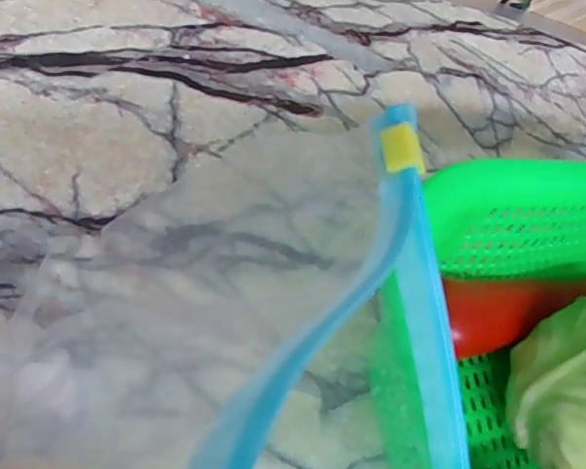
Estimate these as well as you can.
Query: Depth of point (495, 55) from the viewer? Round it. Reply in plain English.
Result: Along the camera's viewing axis, point (495, 55) is 0.45 m out.
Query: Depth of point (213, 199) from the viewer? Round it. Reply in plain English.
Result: Along the camera's viewing axis, point (213, 199) is 0.31 m out.
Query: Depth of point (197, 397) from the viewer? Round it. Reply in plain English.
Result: Along the camera's viewing axis, point (197, 397) is 0.27 m out.
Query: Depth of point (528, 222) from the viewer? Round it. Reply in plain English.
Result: Along the camera's viewing axis, point (528, 222) is 0.28 m out.
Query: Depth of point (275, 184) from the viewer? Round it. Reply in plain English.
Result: Along the camera's viewing axis, point (275, 184) is 0.33 m out.
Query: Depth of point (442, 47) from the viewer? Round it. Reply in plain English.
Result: Along the camera's viewing axis, point (442, 47) is 0.43 m out.
